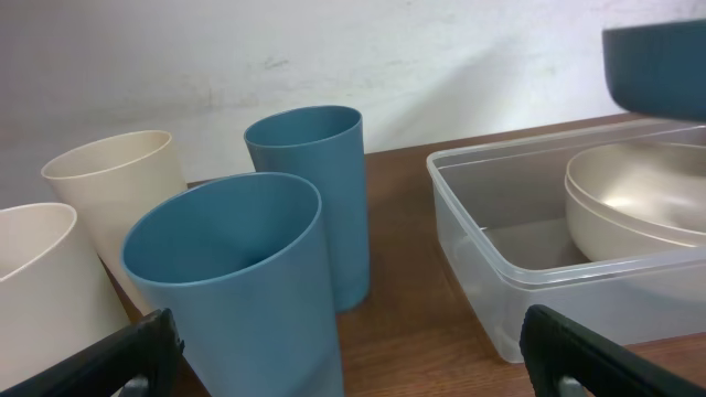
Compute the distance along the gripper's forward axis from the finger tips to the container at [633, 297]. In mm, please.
Estimated 111 mm.
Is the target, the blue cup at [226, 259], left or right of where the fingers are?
Pretty sure it's left.
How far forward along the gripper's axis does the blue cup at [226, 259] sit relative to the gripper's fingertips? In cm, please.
Something like 11.8 cm.
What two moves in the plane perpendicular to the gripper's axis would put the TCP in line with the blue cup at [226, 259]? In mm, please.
It's 81 mm left and 64 mm down in the gripper's frame.
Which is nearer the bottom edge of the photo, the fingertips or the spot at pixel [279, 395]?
The spot at pixel [279, 395] is nearer the bottom of the photo than the fingertips.
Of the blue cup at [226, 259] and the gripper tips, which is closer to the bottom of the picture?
The gripper tips are nearer the bottom of the picture than the blue cup at [226, 259].
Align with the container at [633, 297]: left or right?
right
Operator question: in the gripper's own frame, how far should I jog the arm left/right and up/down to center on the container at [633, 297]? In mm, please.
Shift 184 mm right and 88 mm down.
